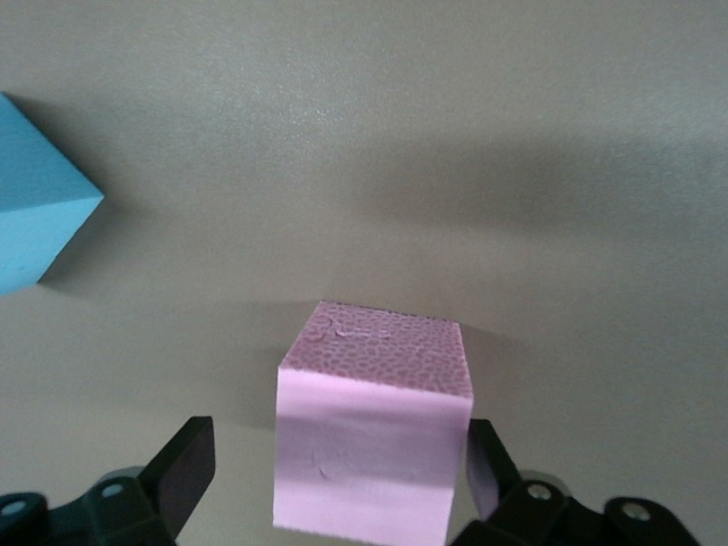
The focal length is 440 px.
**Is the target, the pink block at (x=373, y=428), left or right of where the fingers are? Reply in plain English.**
Compared with the jaws, the pink block at (x=373, y=428) is off to the right.

